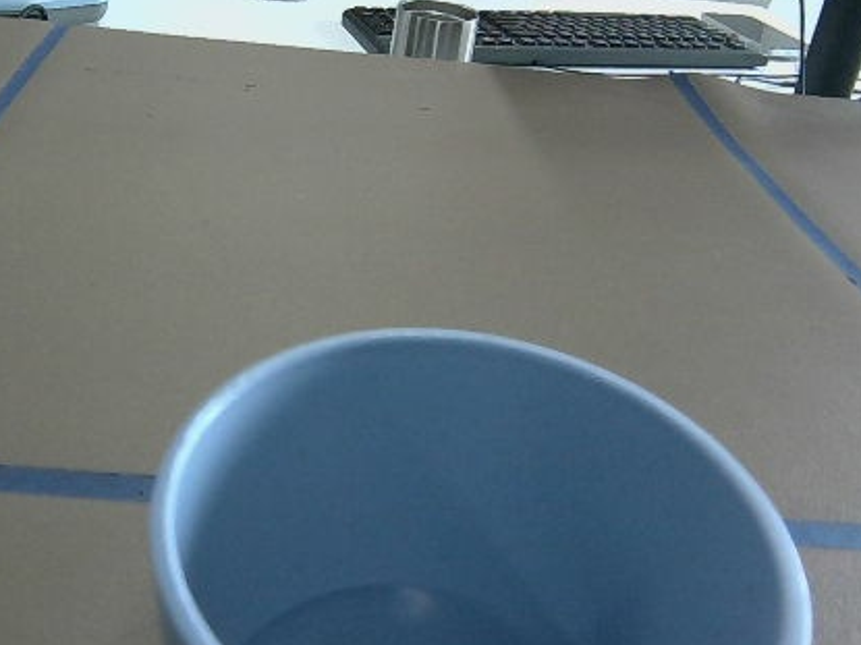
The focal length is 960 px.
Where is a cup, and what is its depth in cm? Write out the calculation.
Location: (436, 32)
Opposite edges: (395, 25), (473, 36)
Apparent size = √((473 - 395)² + (36 - 25)²) = 79 px
Physical size ≈ 5.5 cm
Distance from the camera = focal length × physical size / apparent size = 960 × 5.5 / 79 = 66.8 cm
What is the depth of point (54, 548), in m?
0.24
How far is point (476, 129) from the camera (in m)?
0.53
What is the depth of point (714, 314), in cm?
37.8
